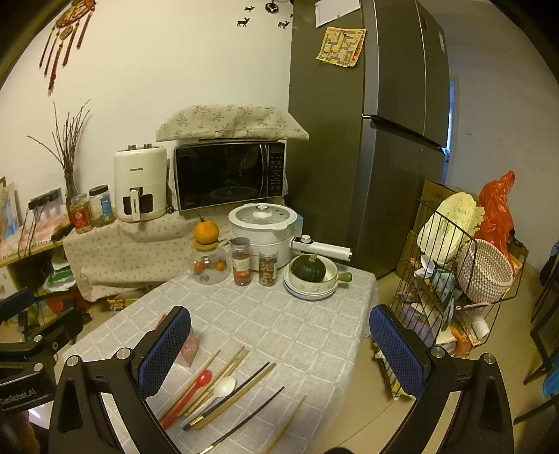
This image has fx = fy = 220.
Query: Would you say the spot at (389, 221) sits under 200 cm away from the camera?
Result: yes
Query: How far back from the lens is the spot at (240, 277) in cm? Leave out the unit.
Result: 65.7
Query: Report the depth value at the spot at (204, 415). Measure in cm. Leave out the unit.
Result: 30.3
